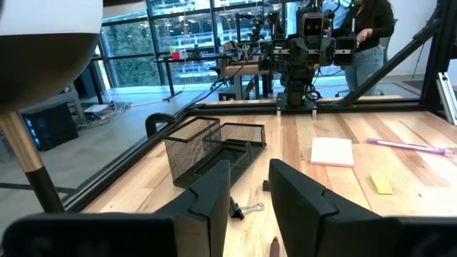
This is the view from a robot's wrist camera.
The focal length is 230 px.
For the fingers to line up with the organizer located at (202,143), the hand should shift 6.2 cm to the left.
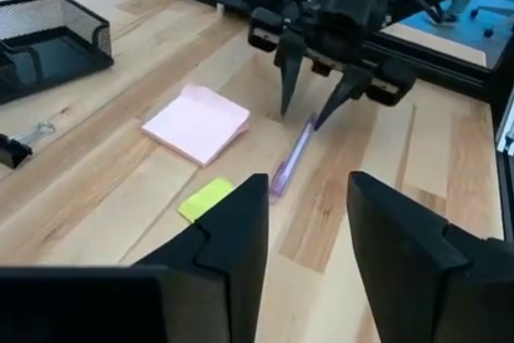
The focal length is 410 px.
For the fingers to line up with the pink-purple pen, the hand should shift 0.7 cm to the left.
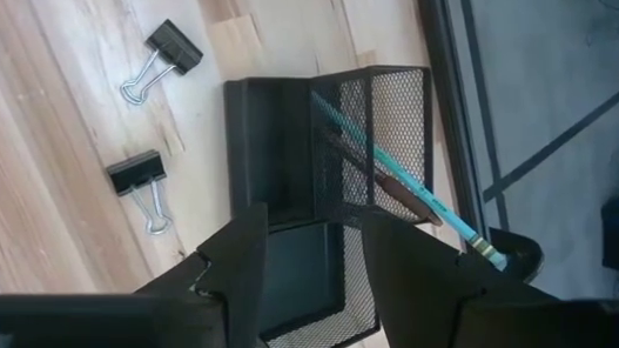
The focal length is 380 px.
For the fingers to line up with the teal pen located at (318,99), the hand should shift 1.8 cm to the right.
